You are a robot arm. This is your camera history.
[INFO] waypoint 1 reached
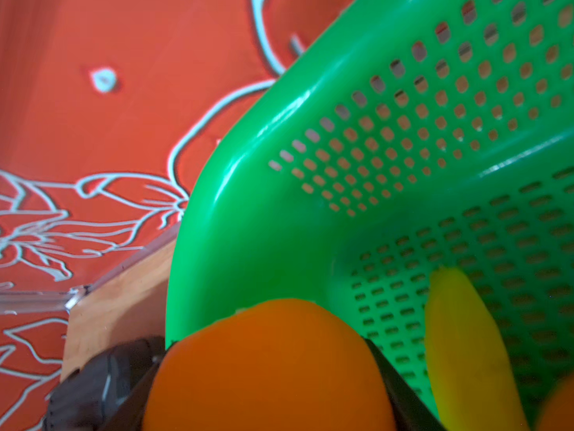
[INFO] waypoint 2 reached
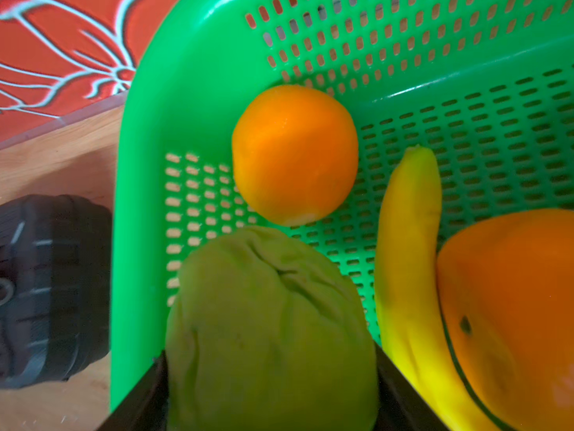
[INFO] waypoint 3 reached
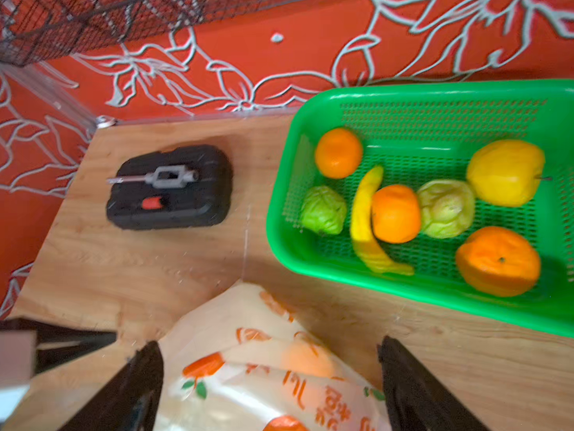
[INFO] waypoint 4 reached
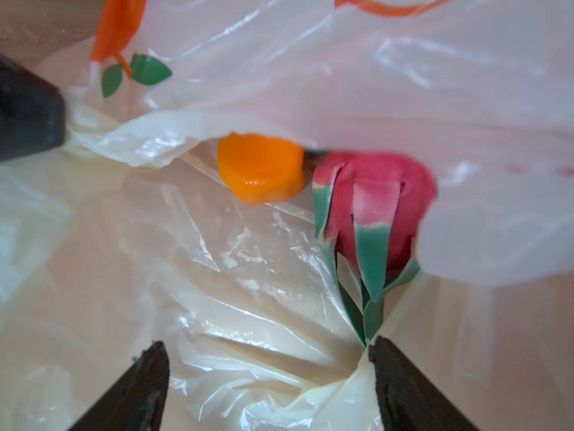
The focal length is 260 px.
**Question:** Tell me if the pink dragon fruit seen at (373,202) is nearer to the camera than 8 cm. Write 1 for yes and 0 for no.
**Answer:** 0

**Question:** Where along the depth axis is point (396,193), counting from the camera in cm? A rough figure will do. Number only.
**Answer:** 15

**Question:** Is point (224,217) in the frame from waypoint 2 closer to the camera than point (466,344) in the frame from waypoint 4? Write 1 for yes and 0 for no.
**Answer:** 1

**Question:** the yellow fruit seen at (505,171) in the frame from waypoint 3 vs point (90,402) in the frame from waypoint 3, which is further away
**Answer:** yellow fruit seen at (505,171) in the frame from waypoint 3

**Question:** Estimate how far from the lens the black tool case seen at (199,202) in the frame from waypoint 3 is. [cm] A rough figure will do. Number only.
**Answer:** 44

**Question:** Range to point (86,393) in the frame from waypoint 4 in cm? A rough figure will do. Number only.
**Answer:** 22

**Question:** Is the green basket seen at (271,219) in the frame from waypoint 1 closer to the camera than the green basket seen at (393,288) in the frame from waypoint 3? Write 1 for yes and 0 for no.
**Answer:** 1

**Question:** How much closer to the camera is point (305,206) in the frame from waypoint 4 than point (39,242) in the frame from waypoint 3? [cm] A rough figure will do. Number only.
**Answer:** 42

